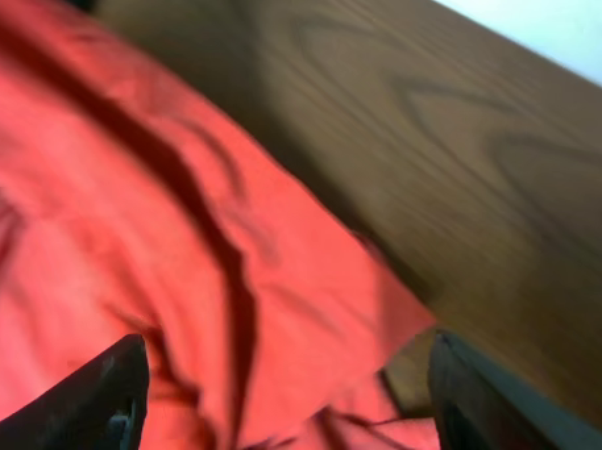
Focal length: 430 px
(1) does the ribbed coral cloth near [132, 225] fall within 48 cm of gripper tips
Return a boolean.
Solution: True
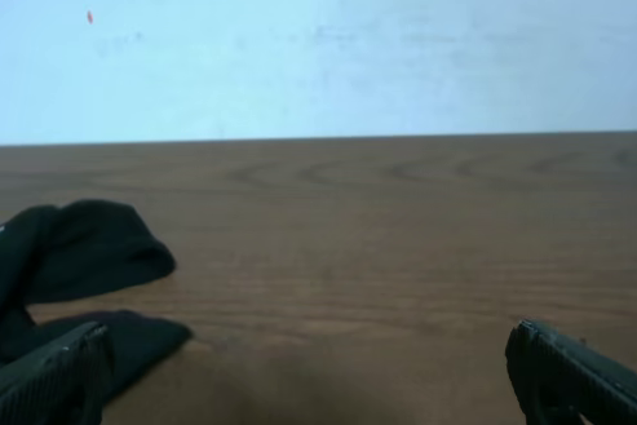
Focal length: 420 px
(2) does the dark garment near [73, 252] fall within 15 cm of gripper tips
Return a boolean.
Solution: False
